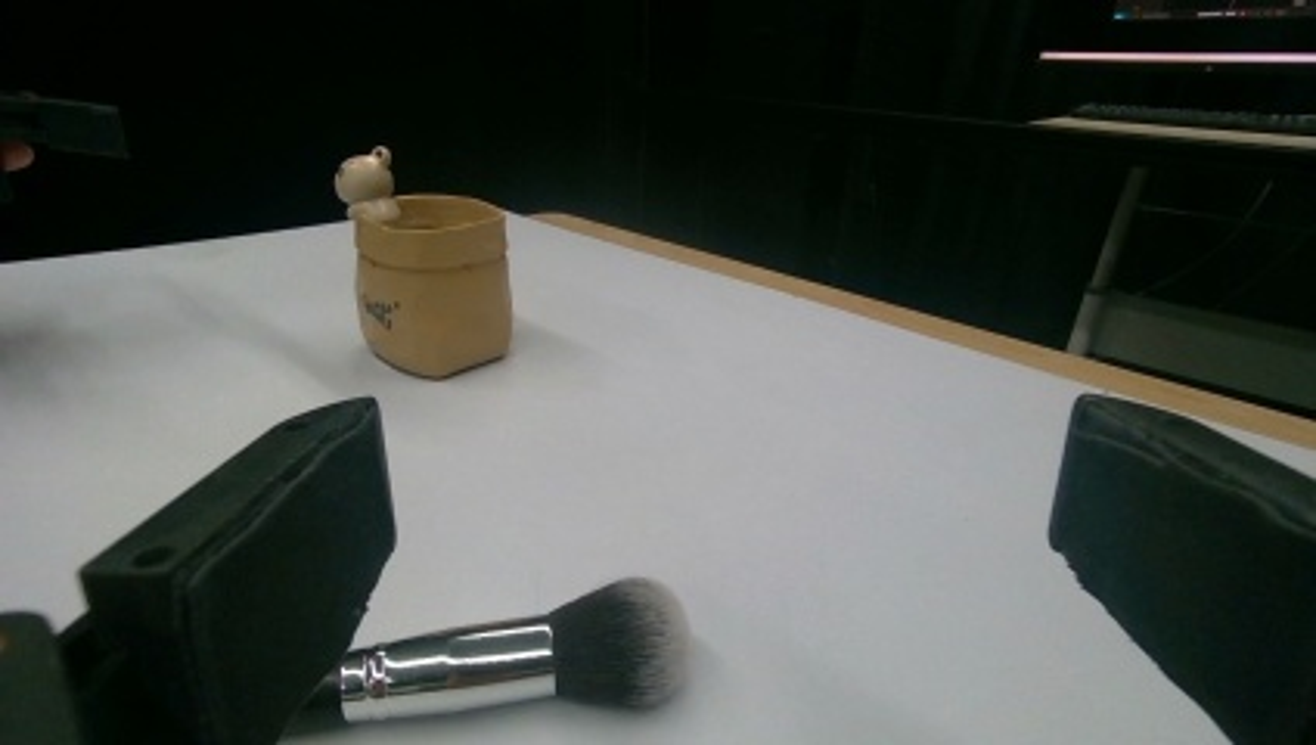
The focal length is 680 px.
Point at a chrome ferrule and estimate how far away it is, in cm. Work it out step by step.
Location: (476, 665)
Opposite edges: (342, 687), (550, 655)
Size in the image = √((550 - 342)² + (687 - 655)²) = 210 px
Real size ≈ 5.0 cm
Depth = focal length · real size / size in the image = 680 · 5.0 / 210 = 16.2 cm
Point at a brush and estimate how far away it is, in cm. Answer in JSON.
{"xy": [597, 653], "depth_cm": 16.9}
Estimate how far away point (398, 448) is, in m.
0.284
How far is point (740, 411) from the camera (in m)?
0.331
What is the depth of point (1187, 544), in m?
0.067
